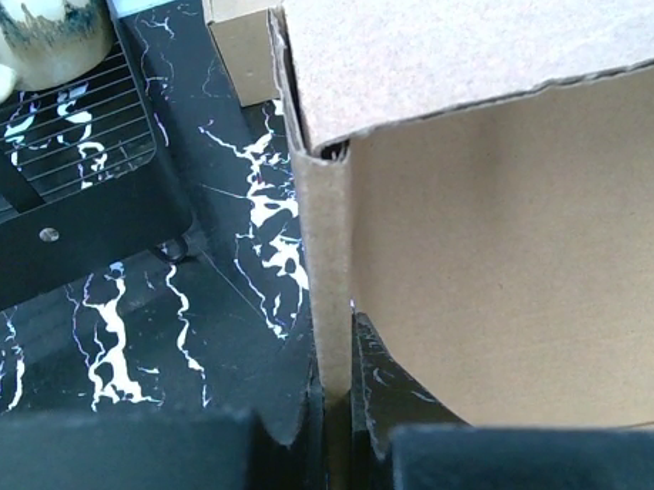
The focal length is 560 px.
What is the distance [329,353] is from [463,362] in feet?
0.38

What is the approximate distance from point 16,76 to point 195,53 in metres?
0.12

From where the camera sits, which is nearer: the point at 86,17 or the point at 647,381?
the point at 647,381

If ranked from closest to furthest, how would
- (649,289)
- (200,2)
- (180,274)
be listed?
1. (649,289)
2. (180,274)
3. (200,2)

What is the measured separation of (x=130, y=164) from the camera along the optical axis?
357mm

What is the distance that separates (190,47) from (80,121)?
0.312 feet

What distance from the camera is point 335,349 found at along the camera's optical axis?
8.8 centimetres

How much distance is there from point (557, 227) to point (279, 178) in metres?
0.19

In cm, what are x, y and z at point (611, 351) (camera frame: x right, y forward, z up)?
(10.3, 19.5, -3.8)

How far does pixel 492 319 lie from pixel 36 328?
241mm

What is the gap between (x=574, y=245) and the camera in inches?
6.93

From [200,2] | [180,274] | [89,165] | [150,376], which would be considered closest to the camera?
[150,376]

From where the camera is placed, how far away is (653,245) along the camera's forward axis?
0.18 m

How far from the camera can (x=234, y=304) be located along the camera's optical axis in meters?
0.28

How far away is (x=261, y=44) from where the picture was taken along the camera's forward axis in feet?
1.10

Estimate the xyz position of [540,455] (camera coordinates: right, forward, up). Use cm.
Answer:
(1.3, 3.4, -1.3)

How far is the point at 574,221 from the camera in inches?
6.79

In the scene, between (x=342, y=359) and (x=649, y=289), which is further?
(x=649, y=289)

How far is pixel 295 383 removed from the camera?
0.09 m

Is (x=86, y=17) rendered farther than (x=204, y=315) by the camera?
Yes

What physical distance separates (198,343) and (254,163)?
118 millimetres

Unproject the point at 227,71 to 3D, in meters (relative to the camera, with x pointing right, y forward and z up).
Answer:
(-0.061, 0.347, 0.107)

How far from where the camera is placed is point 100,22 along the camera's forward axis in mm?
387
